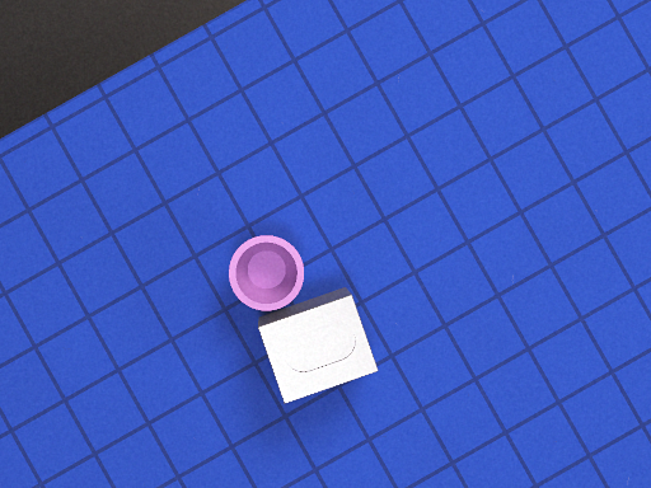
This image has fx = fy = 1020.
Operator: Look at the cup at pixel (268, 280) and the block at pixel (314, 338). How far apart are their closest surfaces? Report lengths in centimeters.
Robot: 0.5 cm
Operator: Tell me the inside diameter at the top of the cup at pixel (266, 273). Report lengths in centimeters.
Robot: 3.9 cm
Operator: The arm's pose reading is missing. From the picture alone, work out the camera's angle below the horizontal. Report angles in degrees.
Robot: 86 deg
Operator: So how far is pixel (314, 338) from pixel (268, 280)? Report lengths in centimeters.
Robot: 6.5 cm
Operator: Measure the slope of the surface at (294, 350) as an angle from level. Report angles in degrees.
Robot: 0 deg
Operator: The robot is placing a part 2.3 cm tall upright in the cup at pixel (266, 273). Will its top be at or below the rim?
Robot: yes
